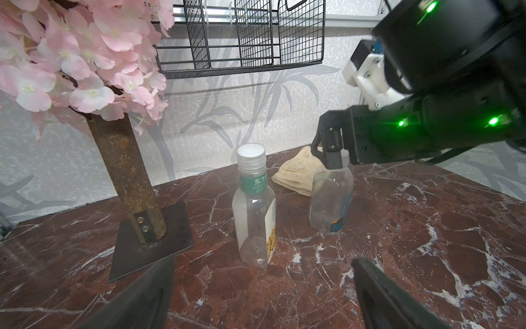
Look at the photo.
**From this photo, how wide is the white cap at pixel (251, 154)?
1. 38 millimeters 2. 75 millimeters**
1

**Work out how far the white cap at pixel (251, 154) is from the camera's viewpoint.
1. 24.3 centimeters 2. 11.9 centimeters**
1

